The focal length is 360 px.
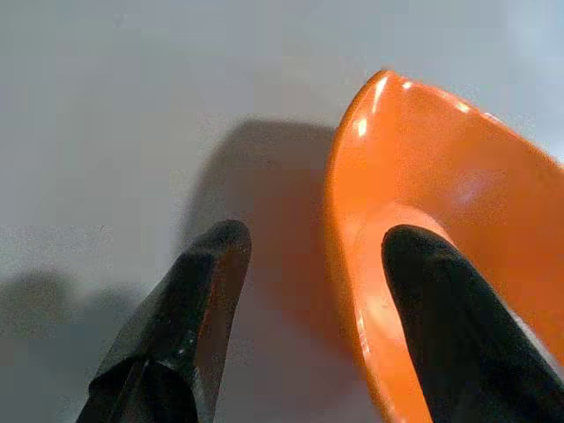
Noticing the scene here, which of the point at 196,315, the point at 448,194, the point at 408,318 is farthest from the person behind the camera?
the point at 448,194

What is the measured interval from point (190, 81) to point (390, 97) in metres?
0.097

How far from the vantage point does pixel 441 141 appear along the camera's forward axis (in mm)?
198

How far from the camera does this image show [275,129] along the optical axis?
18.7 centimetres

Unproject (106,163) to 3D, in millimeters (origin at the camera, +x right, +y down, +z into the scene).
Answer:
(-71, -19, 142)

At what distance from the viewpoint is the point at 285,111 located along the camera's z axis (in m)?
0.195

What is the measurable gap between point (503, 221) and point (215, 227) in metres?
0.197

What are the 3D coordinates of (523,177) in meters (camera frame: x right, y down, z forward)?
(0.142, -0.019, 0.213)

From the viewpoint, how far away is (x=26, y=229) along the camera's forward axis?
0.120 m

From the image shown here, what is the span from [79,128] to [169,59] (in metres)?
0.058

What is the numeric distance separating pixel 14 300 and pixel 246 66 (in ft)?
0.492

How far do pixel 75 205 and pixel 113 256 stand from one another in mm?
23

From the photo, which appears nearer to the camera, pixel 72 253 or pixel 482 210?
pixel 72 253

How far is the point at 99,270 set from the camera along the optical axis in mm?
126

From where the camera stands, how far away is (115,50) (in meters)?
0.162

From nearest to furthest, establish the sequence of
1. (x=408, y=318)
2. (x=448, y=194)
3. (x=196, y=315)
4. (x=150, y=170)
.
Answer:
(x=196, y=315) → (x=408, y=318) → (x=150, y=170) → (x=448, y=194)

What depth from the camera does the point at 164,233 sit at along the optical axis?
0.142 meters

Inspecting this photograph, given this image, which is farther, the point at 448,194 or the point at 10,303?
the point at 448,194

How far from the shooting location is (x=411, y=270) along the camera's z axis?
8.6 centimetres

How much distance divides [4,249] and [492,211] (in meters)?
0.240

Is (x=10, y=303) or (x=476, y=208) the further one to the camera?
(x=476, y=208)

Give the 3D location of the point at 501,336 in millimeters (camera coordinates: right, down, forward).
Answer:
(37, 21, 60)

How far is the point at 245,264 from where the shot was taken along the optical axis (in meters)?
0.105
